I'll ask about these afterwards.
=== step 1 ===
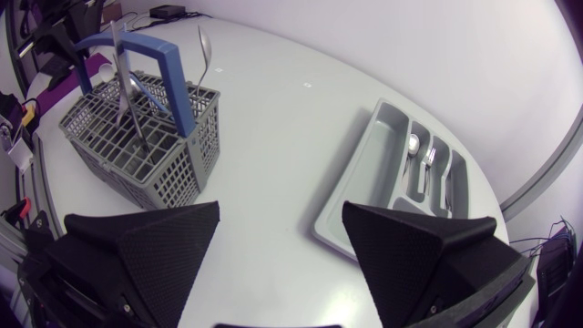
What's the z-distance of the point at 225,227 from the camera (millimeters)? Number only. 255
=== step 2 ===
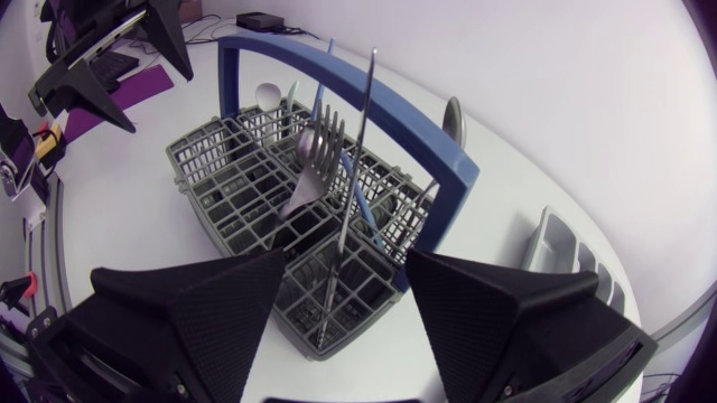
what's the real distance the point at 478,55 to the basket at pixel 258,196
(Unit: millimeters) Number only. 621
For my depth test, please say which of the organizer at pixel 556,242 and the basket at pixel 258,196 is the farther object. organizer
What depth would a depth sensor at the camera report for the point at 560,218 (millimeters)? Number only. 311
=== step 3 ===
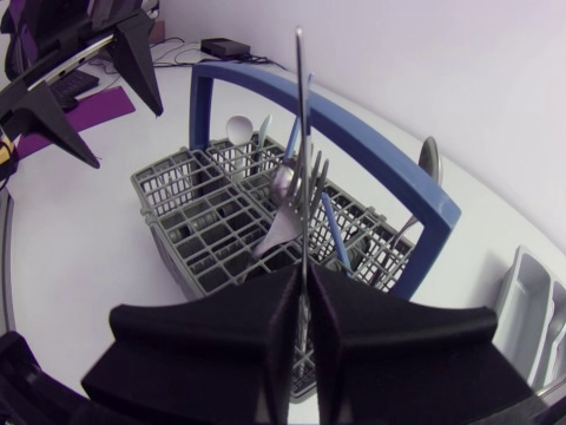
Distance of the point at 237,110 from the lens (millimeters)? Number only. 586
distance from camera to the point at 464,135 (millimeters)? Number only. 525
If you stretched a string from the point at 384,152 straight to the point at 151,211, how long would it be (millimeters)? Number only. 168
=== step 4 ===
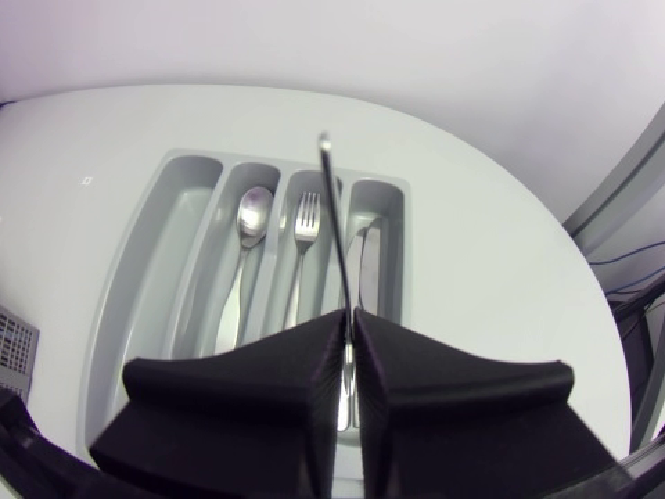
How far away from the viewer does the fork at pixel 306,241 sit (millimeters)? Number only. 336
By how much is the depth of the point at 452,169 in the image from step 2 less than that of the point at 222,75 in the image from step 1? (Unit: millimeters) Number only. 395
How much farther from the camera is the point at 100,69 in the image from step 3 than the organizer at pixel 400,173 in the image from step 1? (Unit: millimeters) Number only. 504
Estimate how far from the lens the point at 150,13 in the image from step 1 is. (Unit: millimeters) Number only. 817
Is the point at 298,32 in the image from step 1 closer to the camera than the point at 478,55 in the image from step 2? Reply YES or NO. NO
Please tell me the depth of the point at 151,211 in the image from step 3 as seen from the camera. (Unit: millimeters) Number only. 187
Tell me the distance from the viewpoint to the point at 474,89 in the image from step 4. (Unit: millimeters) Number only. 458
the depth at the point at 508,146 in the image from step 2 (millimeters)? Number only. 544
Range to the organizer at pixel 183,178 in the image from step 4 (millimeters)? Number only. 345
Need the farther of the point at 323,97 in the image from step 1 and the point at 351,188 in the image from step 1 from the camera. point at 323,97 in the image from step 1
